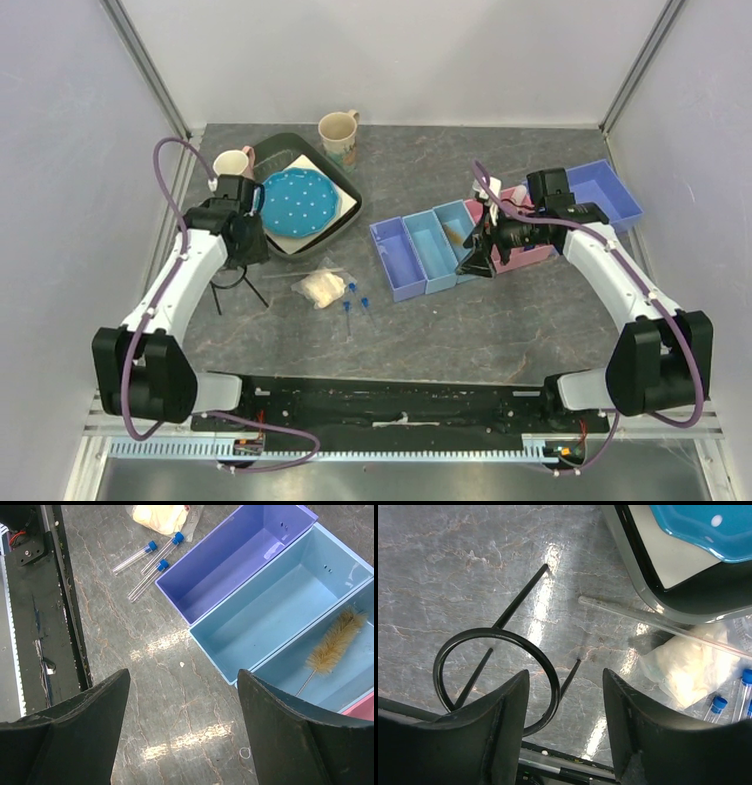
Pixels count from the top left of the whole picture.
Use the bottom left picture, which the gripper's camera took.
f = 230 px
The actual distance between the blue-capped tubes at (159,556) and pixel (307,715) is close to 13.2 inches.
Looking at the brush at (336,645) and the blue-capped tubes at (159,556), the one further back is the blue-capped tubes.
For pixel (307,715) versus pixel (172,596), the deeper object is pixel (172,596).
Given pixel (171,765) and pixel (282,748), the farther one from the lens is pixel (171,765).
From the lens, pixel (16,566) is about 17.6 inches away.
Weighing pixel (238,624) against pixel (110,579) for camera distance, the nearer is pixel (238,624).
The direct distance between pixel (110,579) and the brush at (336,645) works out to 13.2 inches.
